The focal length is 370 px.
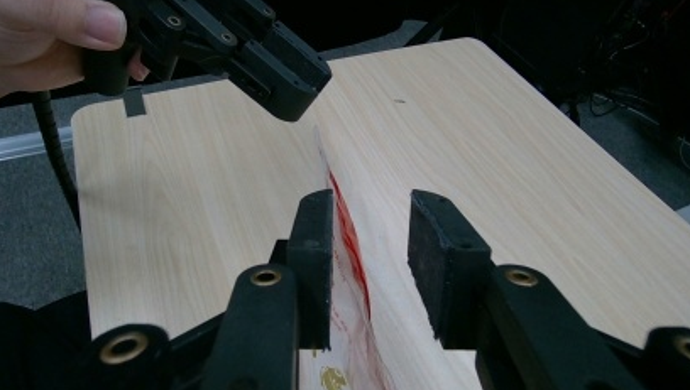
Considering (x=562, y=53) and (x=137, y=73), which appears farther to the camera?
(x=562, y=53)

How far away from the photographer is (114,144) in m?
0.384

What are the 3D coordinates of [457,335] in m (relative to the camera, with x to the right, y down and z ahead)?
(0.024, 0.030, 0.078)

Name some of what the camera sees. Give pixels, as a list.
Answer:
- bag (347, 240)

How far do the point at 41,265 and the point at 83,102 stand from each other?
0.565 meters

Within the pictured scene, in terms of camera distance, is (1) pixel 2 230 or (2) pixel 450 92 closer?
(2) pixel 450 92

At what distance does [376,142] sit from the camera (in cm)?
43.4

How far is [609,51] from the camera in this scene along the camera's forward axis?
5.016 feet

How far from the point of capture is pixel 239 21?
0.198 m

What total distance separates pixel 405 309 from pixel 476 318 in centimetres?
25.5

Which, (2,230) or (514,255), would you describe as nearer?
(514,255)

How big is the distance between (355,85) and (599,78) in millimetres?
1541

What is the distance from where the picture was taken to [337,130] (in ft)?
1.435

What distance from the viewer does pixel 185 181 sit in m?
0.368

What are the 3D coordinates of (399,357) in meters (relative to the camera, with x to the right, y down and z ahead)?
(0.044, 0.131, 0.295)

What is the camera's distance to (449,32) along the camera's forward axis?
1.423 metres

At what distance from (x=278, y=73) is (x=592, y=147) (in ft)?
1.536

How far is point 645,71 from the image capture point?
158.2cm
